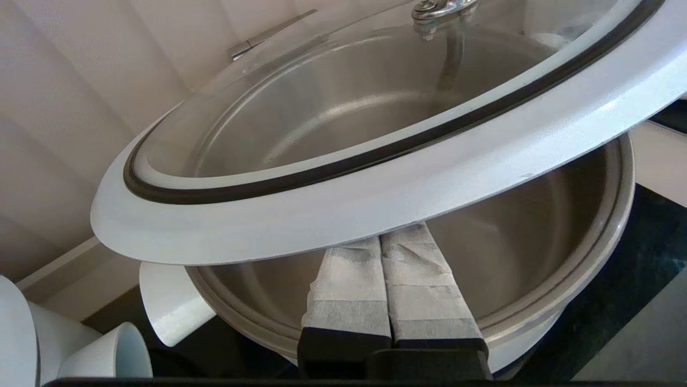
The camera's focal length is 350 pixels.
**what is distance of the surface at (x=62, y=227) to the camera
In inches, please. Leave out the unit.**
15.0

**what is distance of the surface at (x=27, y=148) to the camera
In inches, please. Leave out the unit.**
13.0

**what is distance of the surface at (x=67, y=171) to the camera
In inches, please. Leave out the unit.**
14.1

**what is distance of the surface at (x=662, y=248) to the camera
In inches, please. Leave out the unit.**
11.6

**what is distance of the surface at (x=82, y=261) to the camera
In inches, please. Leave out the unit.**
14.2

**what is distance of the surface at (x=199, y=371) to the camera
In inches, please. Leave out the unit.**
11.4

